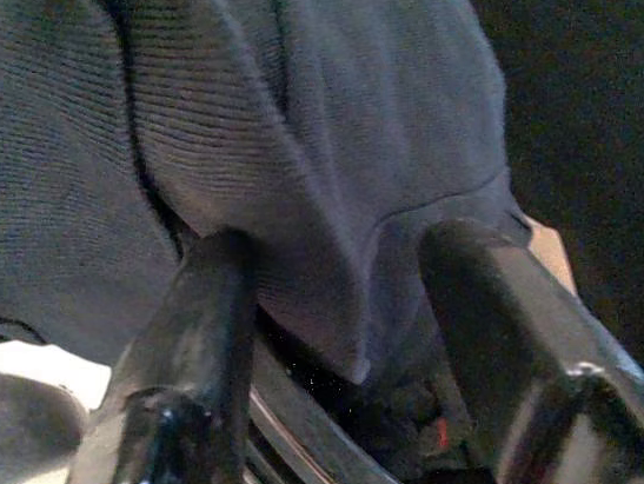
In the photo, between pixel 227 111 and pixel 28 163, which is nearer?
pixel 227 111

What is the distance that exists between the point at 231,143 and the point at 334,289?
0.139 ft

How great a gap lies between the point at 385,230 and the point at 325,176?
0.125ft

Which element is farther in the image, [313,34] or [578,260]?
[578,260]

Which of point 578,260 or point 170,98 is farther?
point 578,260

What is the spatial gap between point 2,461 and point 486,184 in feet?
0.951

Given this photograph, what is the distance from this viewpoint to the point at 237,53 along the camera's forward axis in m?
0.073

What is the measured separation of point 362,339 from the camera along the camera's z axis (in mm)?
122

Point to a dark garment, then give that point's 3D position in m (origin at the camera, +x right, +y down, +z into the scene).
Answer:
[224, 151], at (-0.016, -0.015, 0.078)

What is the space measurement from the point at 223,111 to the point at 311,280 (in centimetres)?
4.2

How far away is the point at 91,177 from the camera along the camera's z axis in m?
0.094

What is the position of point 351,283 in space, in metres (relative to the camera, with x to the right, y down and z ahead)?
(0.006, 0.009, 0.105)

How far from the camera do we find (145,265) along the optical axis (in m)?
0.109

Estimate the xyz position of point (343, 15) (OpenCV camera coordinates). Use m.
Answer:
(0.004, -0.047, 0.099)

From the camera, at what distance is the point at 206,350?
0.200ft

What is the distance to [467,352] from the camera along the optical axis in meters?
0.079

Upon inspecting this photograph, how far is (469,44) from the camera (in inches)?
5.43

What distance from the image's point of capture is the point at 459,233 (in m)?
0.087
